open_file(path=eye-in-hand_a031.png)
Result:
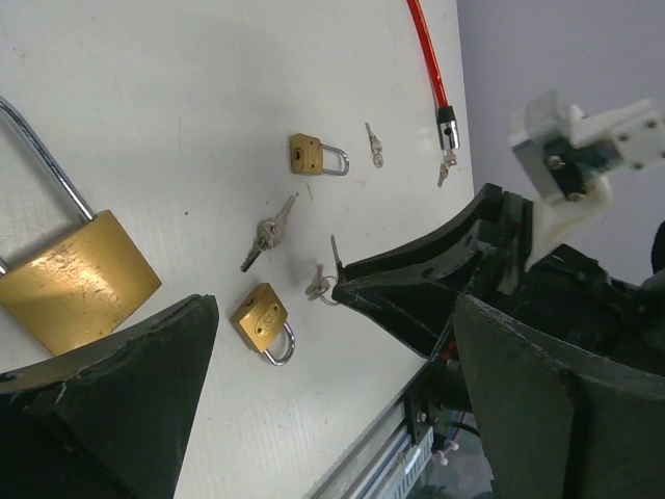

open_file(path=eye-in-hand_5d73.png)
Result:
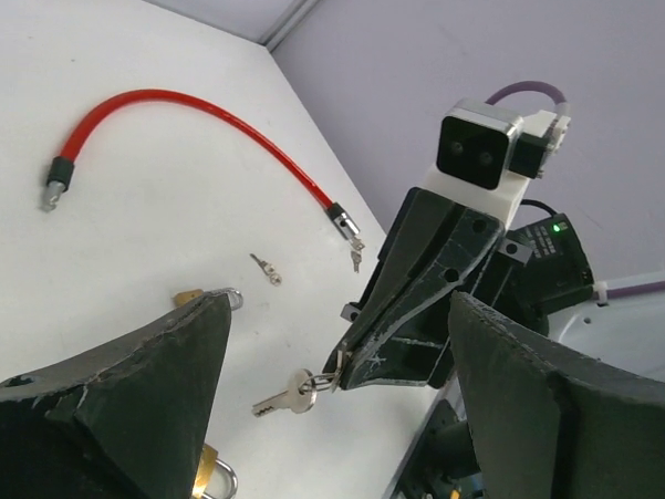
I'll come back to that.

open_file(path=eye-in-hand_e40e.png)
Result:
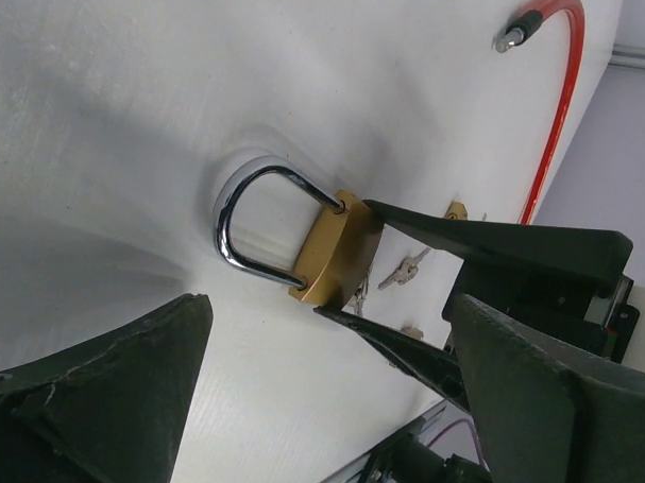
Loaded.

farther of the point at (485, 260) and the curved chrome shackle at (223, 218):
the point at (485, 260)
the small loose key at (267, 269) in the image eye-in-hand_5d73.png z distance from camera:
50.4 centimetres
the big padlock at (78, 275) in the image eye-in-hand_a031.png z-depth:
17.2 centimetres
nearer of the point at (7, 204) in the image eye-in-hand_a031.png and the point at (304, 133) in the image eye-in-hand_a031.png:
the point at (7, 204) in the image eye-in-hand_a031.png
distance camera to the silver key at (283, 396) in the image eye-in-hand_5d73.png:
19.4 centimetres
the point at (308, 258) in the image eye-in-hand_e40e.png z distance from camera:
19.9 centimetres
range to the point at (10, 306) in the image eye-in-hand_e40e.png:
10.7 centimetres
